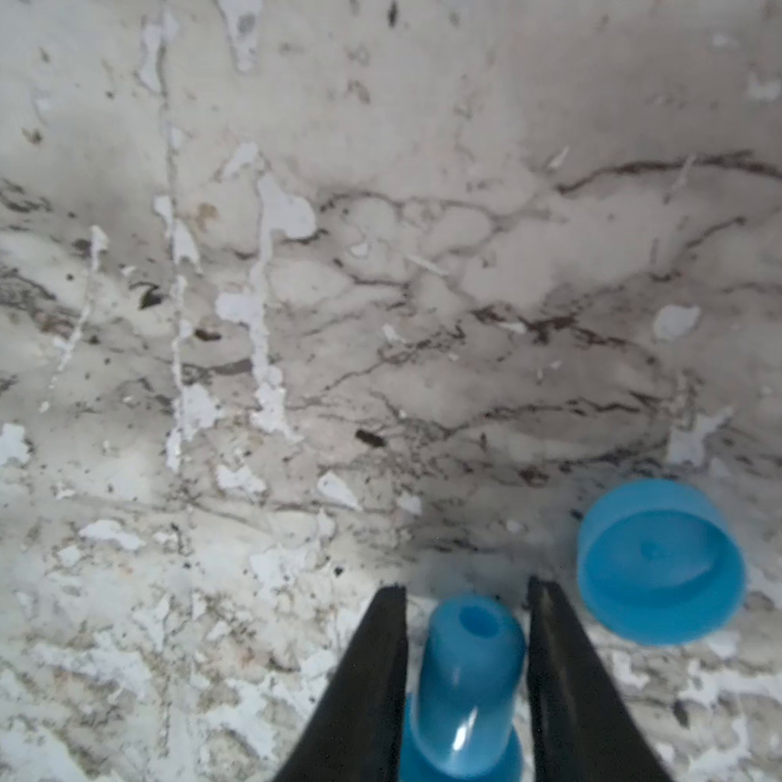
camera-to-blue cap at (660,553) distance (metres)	0.091
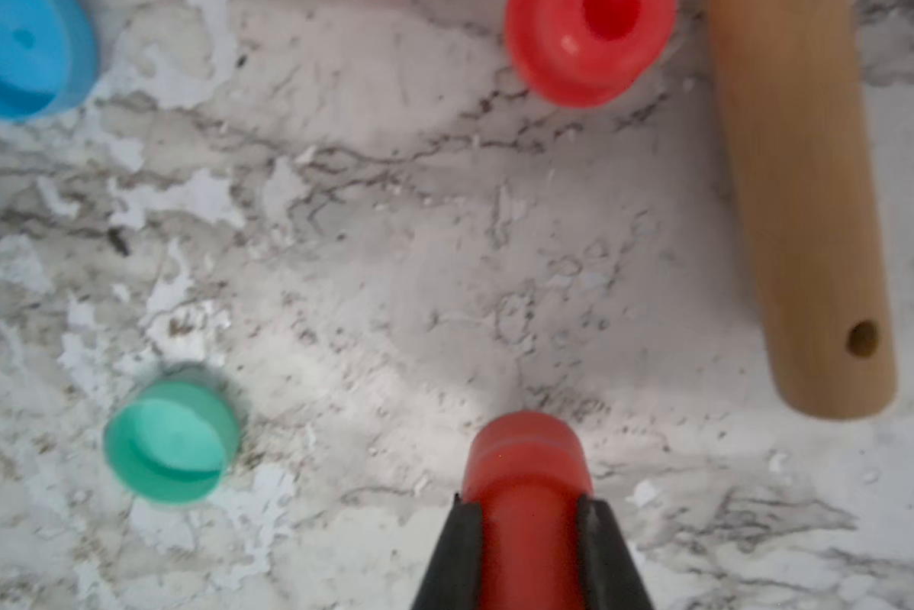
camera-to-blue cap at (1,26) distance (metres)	0.094
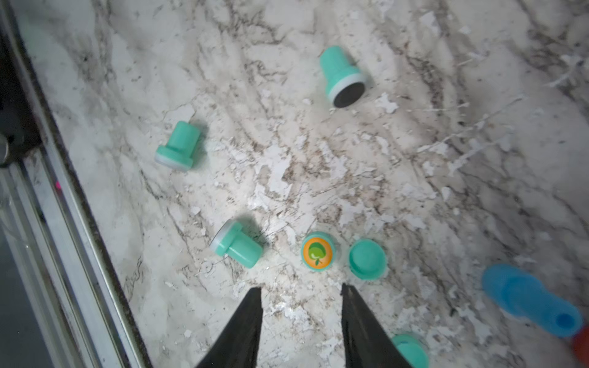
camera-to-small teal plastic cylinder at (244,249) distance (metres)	0.152
